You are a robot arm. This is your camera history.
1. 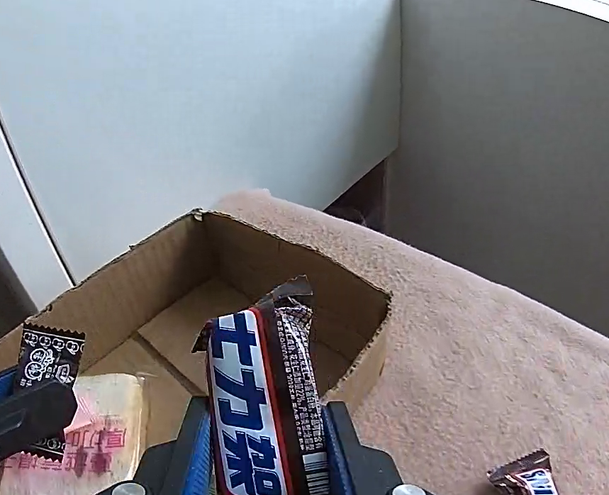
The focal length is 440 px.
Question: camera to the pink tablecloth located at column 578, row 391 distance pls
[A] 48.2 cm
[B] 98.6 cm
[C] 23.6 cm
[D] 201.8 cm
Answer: [C] 23.6 cm

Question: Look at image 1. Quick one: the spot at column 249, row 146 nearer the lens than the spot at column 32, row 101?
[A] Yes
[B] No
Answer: [B] No

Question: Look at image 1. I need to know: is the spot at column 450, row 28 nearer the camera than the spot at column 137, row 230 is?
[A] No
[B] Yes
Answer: [A] No

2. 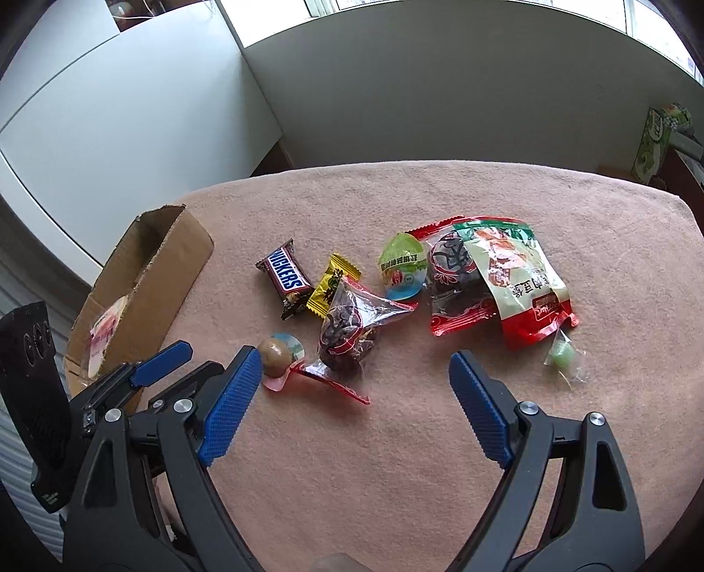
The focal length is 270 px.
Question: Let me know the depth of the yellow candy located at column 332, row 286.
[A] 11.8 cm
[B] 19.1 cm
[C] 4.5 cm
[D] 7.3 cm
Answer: [B] 19.1 cm

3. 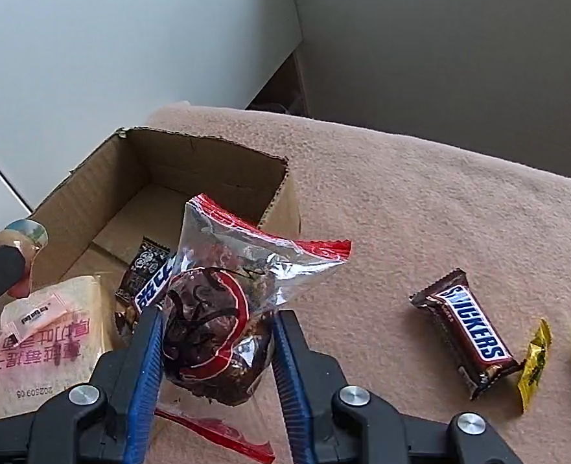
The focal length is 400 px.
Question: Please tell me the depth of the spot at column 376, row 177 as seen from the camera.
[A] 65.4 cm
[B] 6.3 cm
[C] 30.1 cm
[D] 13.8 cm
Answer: [C] 30.1 cm

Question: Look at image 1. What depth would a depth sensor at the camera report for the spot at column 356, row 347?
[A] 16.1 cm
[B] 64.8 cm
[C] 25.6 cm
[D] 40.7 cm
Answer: [C] 25.6 cm

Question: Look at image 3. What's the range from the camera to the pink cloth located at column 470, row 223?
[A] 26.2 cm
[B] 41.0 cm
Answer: [A] 26.2 cm

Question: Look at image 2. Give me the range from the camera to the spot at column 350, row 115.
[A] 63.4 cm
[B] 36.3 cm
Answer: [A] 63.4 cm

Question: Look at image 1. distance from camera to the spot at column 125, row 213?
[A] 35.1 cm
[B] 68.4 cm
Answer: [A] 35.1 cm

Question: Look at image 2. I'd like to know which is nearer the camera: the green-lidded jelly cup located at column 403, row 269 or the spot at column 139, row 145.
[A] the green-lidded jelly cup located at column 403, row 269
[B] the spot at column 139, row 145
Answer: [A] the green-lidded jelly cup located at column 403, row 269

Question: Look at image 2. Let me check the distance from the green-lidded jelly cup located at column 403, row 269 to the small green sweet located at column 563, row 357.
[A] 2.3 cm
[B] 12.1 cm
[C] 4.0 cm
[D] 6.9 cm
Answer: [B] 12.1 cm

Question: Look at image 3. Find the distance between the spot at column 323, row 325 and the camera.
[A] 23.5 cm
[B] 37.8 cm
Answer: [A] 23.5 cm

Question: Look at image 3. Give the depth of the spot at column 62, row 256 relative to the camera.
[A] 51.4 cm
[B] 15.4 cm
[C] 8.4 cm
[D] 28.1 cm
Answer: [D] 28.1 cm

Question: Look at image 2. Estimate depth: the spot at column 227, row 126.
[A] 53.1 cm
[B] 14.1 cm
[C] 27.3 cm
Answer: [A] 53.1 cm

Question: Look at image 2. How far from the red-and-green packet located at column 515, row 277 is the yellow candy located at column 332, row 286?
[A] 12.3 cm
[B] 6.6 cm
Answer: [A] 12.3 cm

